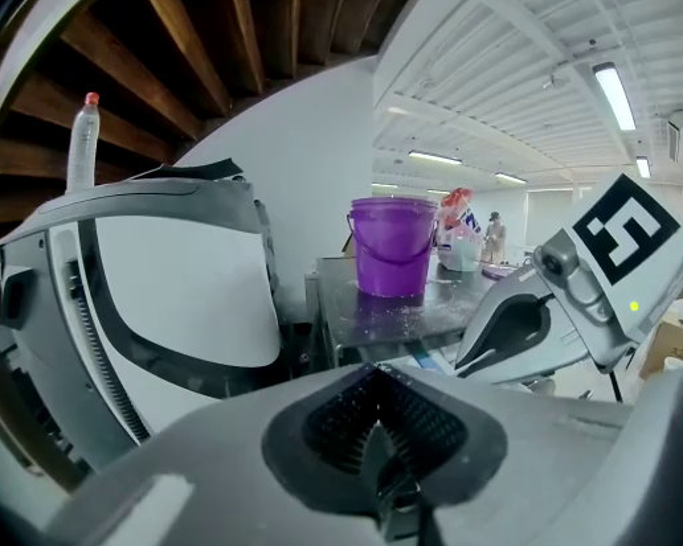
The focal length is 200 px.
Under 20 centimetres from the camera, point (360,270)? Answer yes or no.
no
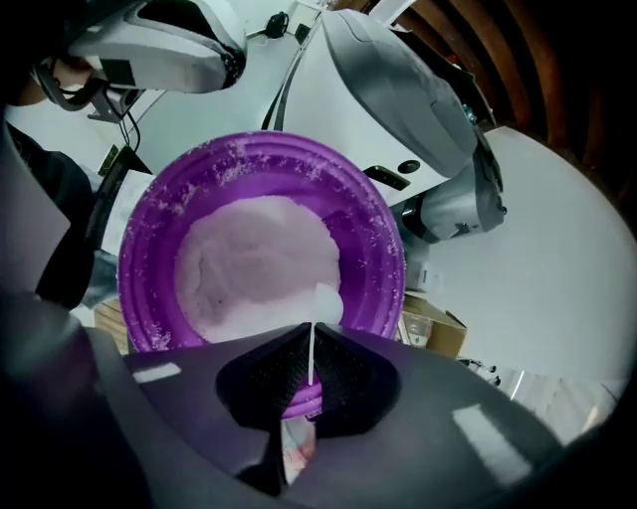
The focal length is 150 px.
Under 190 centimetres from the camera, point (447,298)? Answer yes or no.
yes
